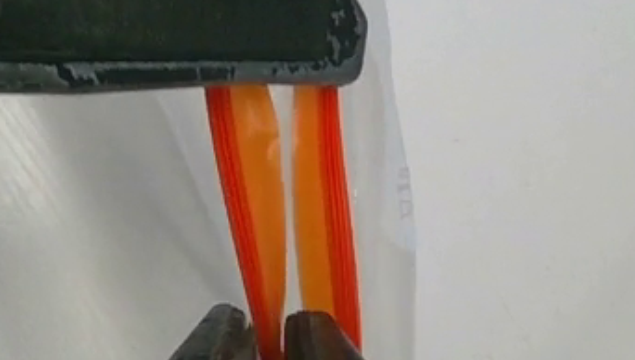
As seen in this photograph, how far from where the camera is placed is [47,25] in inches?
4.09

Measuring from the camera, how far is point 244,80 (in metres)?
0.13

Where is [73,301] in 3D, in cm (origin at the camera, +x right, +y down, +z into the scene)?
(-10.8, 5.4, 34.8)

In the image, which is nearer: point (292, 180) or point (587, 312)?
point (292, 180)

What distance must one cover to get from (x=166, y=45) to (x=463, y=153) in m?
0.34

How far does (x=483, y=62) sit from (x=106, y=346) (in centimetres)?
25.7

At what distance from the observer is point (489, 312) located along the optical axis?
0.43m

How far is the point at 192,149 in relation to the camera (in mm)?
382

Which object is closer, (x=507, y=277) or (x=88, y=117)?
(x=88, y=117)

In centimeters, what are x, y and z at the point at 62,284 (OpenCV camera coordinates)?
(-11.3, 4.6, 34.8)

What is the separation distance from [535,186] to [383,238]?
0.10 meters

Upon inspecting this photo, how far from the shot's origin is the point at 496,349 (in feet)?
1.40

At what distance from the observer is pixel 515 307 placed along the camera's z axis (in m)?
0.44

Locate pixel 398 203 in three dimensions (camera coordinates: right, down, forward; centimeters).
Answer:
(4.1, 1.2, 41.9)

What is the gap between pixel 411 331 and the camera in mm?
410

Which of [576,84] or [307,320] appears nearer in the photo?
[307,320]

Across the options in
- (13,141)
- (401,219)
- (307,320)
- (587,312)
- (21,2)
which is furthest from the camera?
(587,312)

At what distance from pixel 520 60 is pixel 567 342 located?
0.530 ft

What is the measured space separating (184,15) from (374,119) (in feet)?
1.01

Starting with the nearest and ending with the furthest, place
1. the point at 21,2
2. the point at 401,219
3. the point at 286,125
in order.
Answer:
the point at 21,2 → the point at 286,125 → the point at 401,219

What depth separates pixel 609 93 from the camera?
490mm

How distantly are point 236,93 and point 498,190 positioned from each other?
0.32m

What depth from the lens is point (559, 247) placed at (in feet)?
1.50
